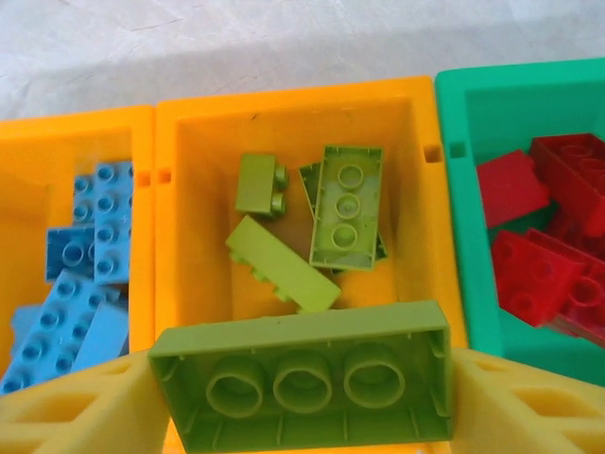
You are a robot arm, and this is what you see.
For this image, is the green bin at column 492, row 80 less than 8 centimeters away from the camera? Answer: No
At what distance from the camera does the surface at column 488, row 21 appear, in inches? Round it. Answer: Approximately 9 inches.
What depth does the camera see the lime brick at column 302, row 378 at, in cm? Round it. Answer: The depth is 8 centimeters.
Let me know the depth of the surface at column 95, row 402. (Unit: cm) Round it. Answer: The depth is 7 centimeters.
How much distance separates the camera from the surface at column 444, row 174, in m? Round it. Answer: 0.15 meters, roughly.
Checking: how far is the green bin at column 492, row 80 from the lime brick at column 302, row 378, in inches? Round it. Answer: Roughly 5 inches.
